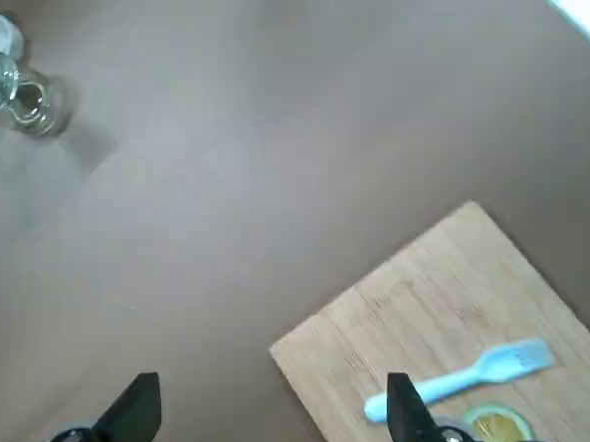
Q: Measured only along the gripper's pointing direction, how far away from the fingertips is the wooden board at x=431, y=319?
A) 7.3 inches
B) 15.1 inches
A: A) 7.3 inches
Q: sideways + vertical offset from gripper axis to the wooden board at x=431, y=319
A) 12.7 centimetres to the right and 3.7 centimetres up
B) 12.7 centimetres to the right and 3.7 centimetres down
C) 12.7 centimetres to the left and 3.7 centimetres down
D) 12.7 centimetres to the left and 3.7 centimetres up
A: B) 12.7 centimetres to the right and 3.7 centimetres down
